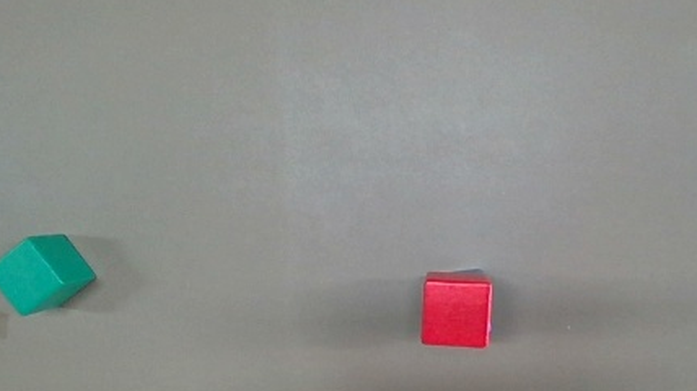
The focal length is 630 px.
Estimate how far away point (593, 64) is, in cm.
53.4
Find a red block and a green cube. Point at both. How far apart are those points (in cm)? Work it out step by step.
Red block: at (456, 298), depth ~ 46.5 cm
Green cube: at (41, 271), depth ~ 51.5 cm
Difference in the image plane ~ 34.0 cm
Depth difference = 51.5 - 46.5 = 5.0 cm
Total distance = sqrt(difference in the image plane**2 + depth difference**2) = sqrt(34.0**2 + 5.0**2) = 34.4 cm
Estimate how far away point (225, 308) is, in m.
0.568
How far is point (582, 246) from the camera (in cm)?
55.3
